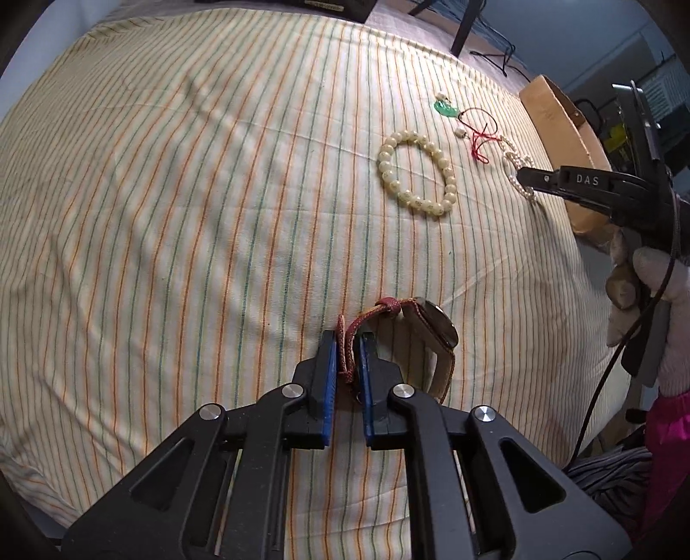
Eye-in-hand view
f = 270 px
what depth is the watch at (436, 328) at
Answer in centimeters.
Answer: 12
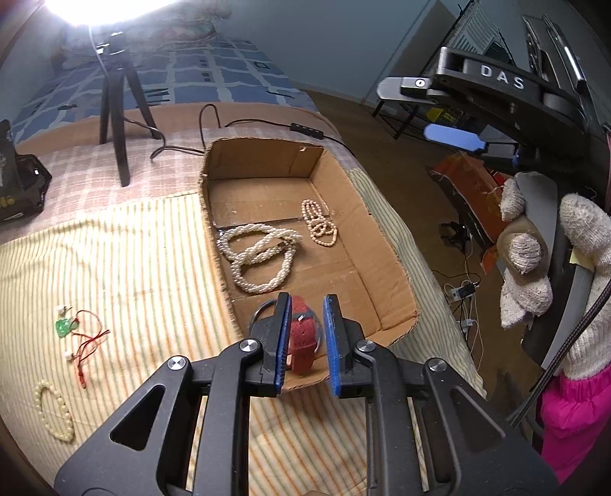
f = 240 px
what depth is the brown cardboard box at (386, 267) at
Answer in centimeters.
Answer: 25
